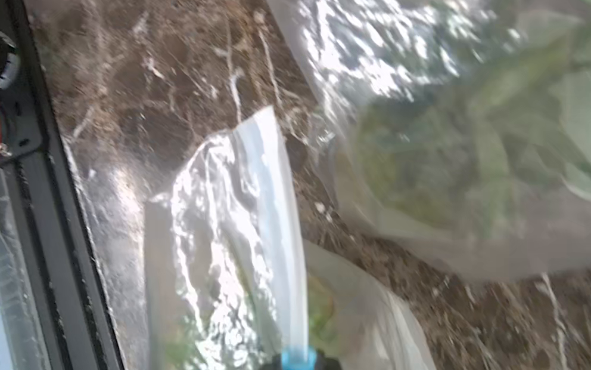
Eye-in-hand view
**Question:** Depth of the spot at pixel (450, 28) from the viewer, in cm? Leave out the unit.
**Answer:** 14.5

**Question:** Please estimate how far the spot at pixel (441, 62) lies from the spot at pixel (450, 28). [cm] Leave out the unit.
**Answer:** 1.2

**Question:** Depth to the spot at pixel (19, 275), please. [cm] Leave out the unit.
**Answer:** 38.5

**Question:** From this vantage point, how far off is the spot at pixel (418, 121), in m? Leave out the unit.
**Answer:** 0.167

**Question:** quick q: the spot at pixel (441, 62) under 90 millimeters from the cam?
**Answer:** no

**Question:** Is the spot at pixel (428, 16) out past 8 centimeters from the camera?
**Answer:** yes

